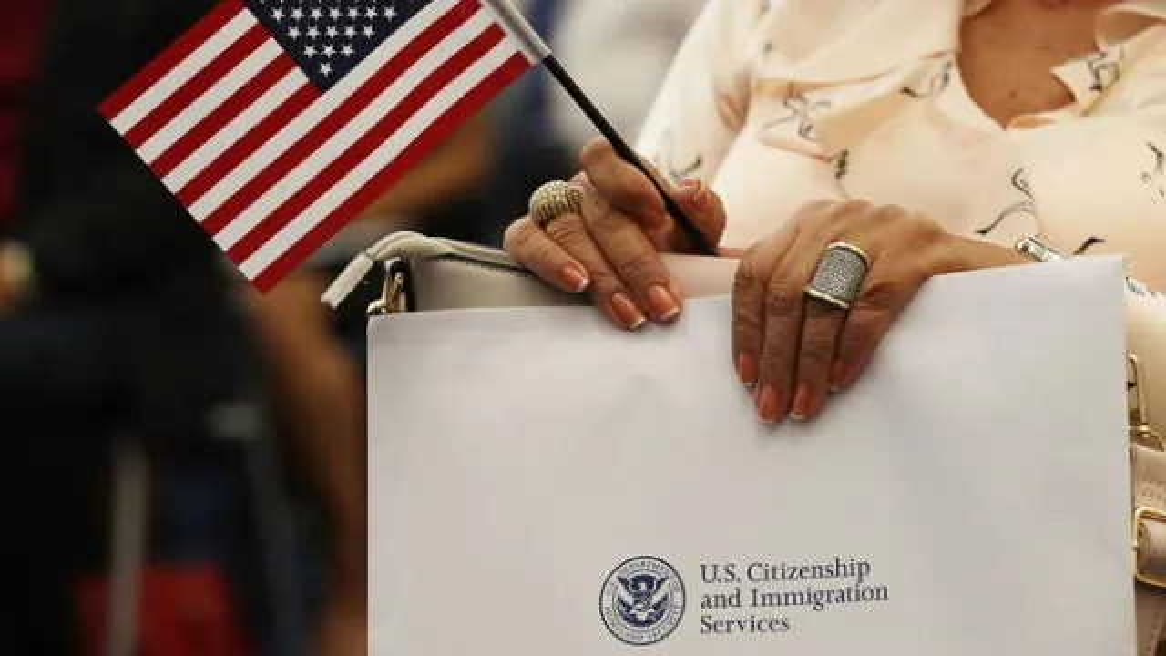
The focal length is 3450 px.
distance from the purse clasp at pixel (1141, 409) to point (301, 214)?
0.38 meters.
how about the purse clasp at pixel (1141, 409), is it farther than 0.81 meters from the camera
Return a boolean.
True
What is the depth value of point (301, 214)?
1.53 meters.
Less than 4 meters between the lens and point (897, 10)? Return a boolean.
True
